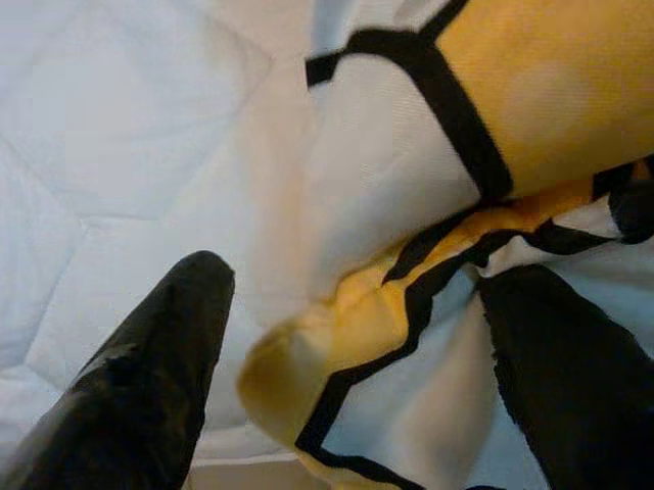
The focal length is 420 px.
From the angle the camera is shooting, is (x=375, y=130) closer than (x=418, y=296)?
Yes

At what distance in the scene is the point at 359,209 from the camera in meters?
0.088

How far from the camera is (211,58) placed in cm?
16.8

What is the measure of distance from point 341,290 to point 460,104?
0.057 metres

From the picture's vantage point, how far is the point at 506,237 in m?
0.090

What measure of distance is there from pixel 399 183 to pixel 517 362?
4.2 cm

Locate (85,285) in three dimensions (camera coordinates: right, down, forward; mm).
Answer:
(-102, 18, 175)

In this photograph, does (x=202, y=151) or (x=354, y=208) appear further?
(x=202, y=151)

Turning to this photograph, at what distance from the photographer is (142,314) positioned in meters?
0.071

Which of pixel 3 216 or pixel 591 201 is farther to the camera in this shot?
pixel 3 216

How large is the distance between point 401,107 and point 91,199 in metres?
0.152

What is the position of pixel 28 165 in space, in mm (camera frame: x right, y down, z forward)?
(-133, -34, 184)

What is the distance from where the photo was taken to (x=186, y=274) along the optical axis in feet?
0.286

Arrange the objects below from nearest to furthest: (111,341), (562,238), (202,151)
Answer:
(111,341)
(562,238)
(202,151)

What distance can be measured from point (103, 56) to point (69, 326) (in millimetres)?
120

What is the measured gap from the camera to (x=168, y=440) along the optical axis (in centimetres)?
6.4

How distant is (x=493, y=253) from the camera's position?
0.091m

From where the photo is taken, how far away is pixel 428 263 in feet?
0.312

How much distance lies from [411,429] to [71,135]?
0.181 metres

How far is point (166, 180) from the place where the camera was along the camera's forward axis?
0.168m

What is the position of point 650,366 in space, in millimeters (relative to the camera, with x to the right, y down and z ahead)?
(49, 19, 63)

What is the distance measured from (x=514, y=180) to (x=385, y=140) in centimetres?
2.4

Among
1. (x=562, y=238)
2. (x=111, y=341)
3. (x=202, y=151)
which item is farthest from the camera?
(x=202, y=151)
